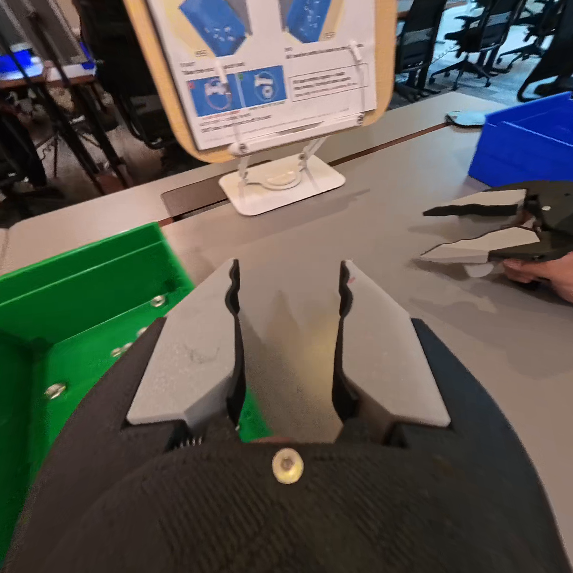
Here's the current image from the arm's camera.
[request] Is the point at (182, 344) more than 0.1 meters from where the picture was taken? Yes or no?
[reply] No
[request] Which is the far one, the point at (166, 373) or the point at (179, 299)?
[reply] My answer is the point at (179, 299).
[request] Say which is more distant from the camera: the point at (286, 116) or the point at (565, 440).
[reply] The point at (286, 116), by depth.
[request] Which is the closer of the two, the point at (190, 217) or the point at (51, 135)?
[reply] Should be the point at (190, 217).
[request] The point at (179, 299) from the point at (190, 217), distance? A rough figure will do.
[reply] ~0.19 meters
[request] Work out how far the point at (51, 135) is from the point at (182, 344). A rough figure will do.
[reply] ~3.94 meters
